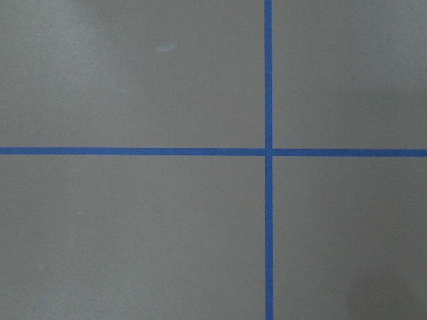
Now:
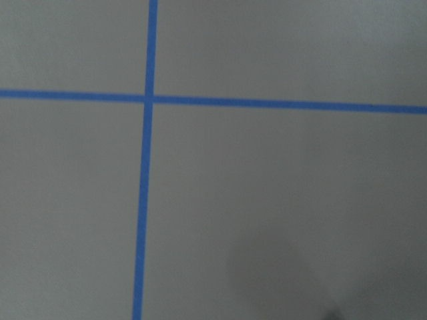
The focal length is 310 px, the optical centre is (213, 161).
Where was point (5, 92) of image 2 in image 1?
[147, 151]
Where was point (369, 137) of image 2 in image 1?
out of view
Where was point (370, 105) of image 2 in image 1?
out of view
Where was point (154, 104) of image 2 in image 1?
[273, 157]
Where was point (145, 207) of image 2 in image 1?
[270, 249]
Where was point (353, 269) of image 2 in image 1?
out of view
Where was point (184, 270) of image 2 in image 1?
[307, 305]
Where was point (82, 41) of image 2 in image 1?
[208, 104]
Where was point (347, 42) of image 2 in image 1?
out of view
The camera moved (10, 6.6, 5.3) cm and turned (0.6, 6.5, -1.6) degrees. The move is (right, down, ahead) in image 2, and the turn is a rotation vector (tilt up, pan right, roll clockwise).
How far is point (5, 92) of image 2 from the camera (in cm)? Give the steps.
In image 1: (147, 151)
Lens distortion: small
With the camera's turn undone = (147, 151) rotated by (-0.6, -6.5, 1.6) degrees = (109, 152)
Parallax in x = 109 - 5 = 104 px
Pixels from centre = 109 - 213 = -104 px
Depth = (focal length * move right - pixels from centre * move ahead) / parallax = (310 * 10 - (-104) * 5.3) / 104 = (3100 - (-551.2)) / 104 = 3651.2 / 104 = 35.1 cm
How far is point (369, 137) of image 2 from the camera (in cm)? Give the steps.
In image 1: out of view, so can't triangulate
Depth: about 37.1 cm
